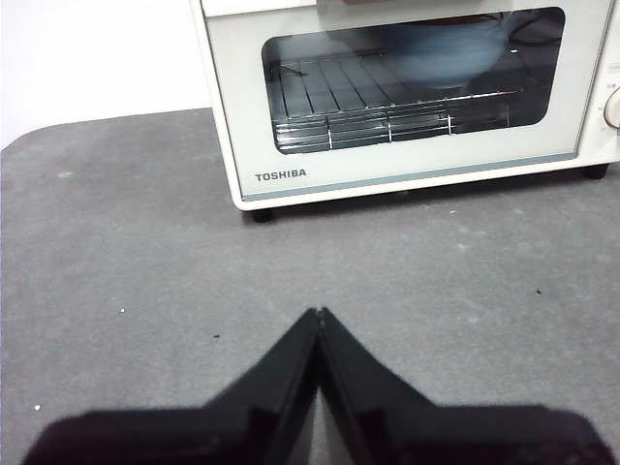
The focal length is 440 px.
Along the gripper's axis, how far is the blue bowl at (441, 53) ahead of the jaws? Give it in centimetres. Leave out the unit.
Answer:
24.5
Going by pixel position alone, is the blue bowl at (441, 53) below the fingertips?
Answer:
no
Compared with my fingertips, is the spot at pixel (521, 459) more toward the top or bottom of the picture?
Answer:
bottom
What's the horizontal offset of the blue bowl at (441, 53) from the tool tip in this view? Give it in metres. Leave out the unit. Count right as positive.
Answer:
0.090
